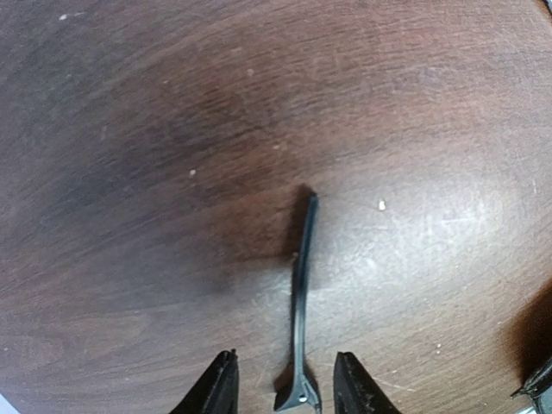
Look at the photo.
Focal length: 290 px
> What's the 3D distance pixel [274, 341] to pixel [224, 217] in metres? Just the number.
0.063
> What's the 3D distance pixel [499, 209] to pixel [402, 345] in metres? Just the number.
0.083
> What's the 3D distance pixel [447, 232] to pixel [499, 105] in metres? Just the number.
0.061
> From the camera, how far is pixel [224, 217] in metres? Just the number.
0.106
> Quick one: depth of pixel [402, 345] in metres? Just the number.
0.132
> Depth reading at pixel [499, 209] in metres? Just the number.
0.110
